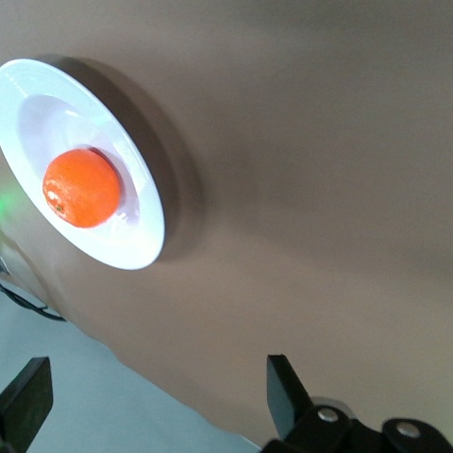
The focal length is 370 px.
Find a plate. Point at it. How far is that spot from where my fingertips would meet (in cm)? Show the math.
Where the fingertips would meet: at (160, 361), depth: about 16.4 cm
Plate: at (46, 115), depth: about 34.4 cm
Ahead = object depth - fingertip depth = 34.4 - 16.4 = 18.0 cm
Right of the fingertips: about -11.9 cm
Down from the fingertips: about -16.6 cm
Total distance = sqrt(ahead^2 + right^2 + down^2) = sqrt(18.0^2 + (-11.9)^2 + (-16.6)^2) = 27.2 cm
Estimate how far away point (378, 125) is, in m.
0.193
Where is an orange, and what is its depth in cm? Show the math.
Location: (82, 191)
Edges: (53, 159), (109, 215)
Size in the image = sqrt((109 - 53)^2 + (215 - 159)^2) = 79 px
Real size: about 7.1 cm
Depth = focal length * real size / size in the image = 370 * 7.1 / 79 = 33.3 cm
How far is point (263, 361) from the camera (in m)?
0.407
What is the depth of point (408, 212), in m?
0.211
